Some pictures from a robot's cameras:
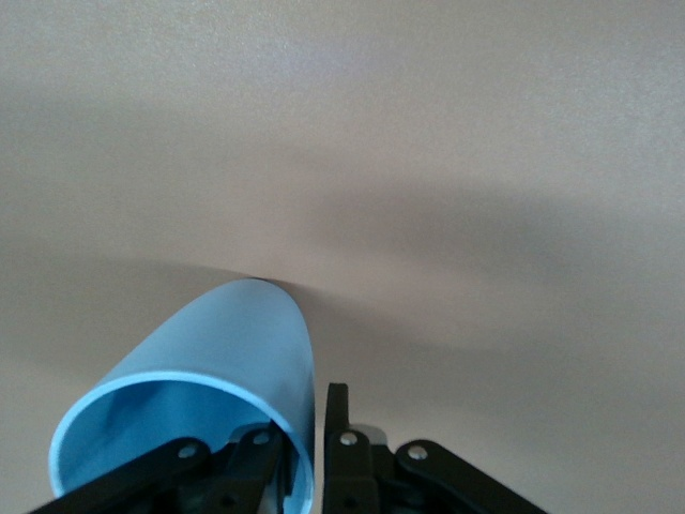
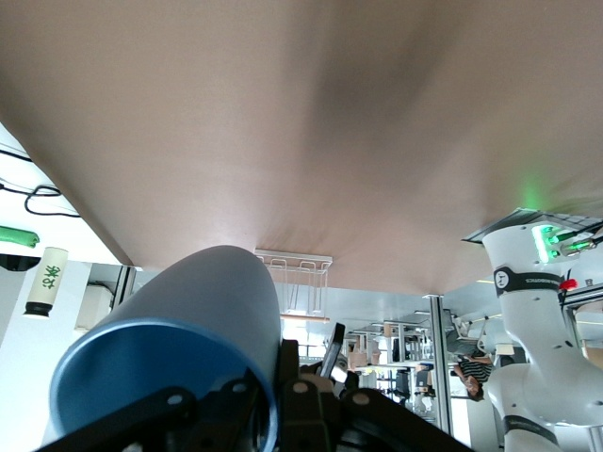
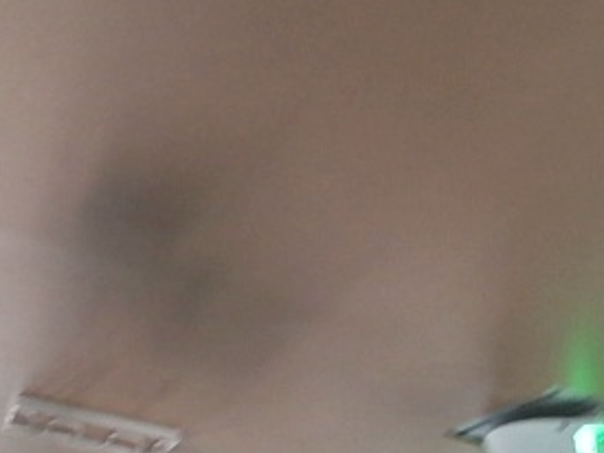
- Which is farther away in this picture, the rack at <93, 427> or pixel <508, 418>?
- the rack at <93, 427>
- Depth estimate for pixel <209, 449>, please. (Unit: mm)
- ~1237mm
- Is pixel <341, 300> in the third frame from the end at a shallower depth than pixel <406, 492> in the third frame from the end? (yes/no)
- no
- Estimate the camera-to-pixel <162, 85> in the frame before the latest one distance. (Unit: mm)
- ~471mm
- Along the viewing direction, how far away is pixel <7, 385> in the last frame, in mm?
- ~1077mm
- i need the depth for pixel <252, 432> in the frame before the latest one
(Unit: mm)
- ~117mm
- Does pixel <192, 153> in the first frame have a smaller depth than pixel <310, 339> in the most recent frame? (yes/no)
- yes
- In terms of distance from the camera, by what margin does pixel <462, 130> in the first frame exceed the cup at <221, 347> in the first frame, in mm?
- ~56mm
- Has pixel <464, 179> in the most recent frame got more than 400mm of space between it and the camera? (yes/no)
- yes
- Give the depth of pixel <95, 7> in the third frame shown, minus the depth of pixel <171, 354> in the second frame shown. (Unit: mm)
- 307mm
